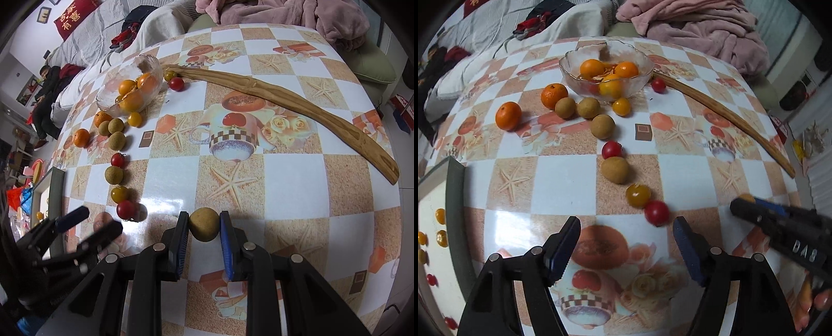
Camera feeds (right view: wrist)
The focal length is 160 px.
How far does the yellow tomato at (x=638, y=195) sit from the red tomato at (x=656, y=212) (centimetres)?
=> It's about 2.1 cm.
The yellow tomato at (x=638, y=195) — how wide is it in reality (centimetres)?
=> 2.3 cm
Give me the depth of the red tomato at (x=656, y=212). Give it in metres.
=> Somewhere near 0.130 m.
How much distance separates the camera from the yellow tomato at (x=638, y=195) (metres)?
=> 0.134 m from the camera.
